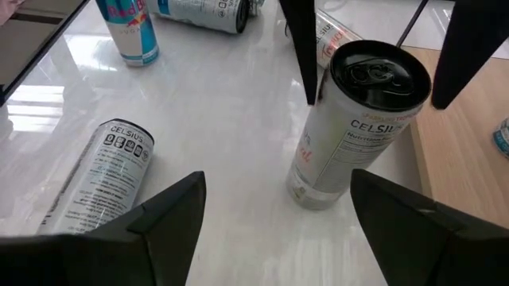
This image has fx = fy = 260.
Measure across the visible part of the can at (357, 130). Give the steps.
Actual size ≈ 5.1 cm
Opposite edges: (318, 98), (382, 151)
Size in the image = √((382 - 318)² + (151 - 98)²) = 83 px
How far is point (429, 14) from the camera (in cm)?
45.3
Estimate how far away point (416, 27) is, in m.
0.43
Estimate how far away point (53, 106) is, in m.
0.31
